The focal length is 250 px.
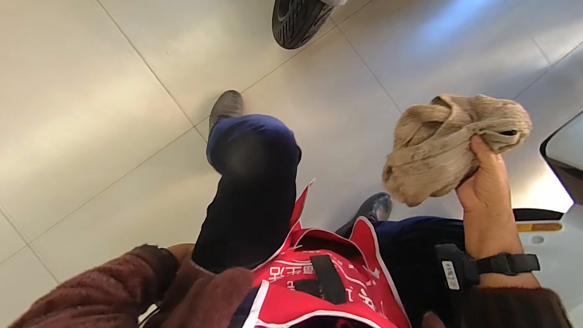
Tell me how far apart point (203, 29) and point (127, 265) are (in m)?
0.752

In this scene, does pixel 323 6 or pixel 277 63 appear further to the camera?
pixel 277 63

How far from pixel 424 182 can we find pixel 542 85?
0.966m

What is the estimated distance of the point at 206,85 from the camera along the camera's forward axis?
0.815 metres

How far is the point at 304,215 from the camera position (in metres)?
0.888

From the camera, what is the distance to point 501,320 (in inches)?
11.95

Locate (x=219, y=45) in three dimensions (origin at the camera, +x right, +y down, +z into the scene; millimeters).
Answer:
(-241, -398, 834)

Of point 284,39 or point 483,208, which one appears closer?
point 483,208

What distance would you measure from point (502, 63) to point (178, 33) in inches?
45.06

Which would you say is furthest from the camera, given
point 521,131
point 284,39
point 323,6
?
point 284,39

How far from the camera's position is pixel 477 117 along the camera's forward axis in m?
0.390

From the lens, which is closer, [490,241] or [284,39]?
[490,241]

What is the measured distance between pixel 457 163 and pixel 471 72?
2.658ft

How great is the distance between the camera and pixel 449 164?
37.4cm

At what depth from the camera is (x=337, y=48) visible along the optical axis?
0.900 m

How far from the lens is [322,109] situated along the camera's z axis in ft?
3.121

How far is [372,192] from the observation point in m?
0.883

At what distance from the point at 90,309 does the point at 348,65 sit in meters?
0.925

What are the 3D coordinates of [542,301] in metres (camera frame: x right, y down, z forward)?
(0.298, 0.163, 0.296)

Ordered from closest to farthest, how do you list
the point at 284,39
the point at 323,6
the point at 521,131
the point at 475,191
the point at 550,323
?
the point at 550,323 < the point at 521,131 < the point at 475,191 < the point at 323,6 < the point at 284,39

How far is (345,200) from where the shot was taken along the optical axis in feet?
2.974

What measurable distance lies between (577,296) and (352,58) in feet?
2.761

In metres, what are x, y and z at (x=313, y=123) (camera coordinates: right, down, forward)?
(0.086, -0.155, 0.956)
